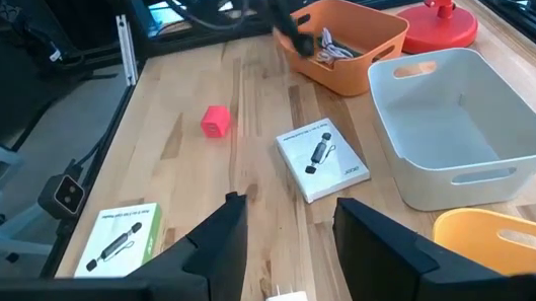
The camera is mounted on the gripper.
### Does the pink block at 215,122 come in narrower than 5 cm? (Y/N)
Y.

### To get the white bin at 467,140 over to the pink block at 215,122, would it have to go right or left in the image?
left

